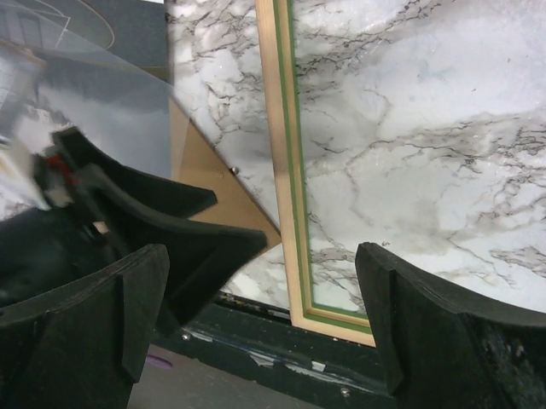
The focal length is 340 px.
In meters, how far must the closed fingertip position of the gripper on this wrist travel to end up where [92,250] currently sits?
0.093

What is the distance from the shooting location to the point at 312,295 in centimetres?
35.8

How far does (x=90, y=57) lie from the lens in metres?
0.351

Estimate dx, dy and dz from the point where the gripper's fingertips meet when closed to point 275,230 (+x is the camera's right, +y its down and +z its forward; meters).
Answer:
(0.006, 0.005, 0.189)

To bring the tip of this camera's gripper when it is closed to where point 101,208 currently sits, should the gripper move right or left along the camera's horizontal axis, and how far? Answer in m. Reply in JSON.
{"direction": "left", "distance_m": 0.070}

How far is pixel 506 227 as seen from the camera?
24.8cm

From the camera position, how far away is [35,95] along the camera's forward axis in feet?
1.371

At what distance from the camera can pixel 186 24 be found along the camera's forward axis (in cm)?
29.4

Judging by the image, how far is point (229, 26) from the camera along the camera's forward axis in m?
0.278

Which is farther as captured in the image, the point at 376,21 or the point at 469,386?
the point at 376,21

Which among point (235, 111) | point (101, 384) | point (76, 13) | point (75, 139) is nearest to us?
point (101, 384)

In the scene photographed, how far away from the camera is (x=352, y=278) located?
32.7 centimetres

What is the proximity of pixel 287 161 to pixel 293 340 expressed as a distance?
23.0 centimetres

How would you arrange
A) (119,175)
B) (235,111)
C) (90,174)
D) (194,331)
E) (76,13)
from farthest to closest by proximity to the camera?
(194,331) > (76,13) > (235,111) > (119,175) > (90,174)

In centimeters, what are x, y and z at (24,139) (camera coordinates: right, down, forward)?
(-35.6, -9.5, 46.9)

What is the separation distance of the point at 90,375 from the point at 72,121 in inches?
15.95

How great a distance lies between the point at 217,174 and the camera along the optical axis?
0.341 m

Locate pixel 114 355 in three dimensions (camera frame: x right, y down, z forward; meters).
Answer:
(-0.048, 0.045, 0.099)

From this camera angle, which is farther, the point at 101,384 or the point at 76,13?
the point at 76,13

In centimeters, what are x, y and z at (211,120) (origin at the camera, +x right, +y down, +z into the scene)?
(-6.2, -8.3, 32.4)

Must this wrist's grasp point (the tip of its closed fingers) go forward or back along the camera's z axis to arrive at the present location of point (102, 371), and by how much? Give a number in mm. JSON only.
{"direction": "back", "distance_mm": 57}

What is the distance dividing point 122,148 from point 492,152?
36.7cm

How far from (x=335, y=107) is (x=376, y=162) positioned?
0.180 ft

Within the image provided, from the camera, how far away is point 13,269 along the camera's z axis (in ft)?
0.538

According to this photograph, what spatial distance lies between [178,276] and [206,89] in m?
0.195

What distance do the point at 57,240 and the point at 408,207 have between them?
24.5 centimetres

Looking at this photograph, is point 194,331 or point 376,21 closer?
point 376,21
